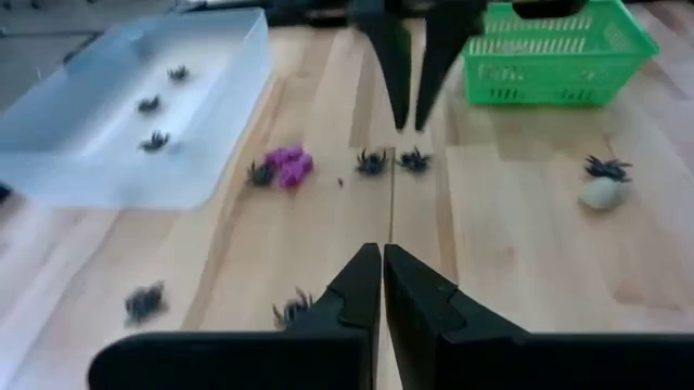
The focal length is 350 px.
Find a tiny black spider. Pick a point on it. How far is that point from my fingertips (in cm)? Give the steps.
Where the fingertips would meet: pixel (382, 259), depth ≈ 11.0 cm
Tiny black spider: pixel (372, 163), depth ≈ 29.9 cm
Ahead = object depth - fingertip depth = 29.9 - 11.0 = 18.9 cm
Right of the fingertips ≈ 0.9 cm
Down from the fingertips ≈ -4.9 cm
Straight-line distance = √(ahead² + right² + down²) = √(18.9² + 0.9² + (-4.9)²) = 19.5 cm
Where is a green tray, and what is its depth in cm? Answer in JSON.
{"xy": [557, 61], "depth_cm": 28.9}
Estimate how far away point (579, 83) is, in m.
0.304
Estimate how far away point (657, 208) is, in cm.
24.1
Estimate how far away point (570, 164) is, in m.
0.278
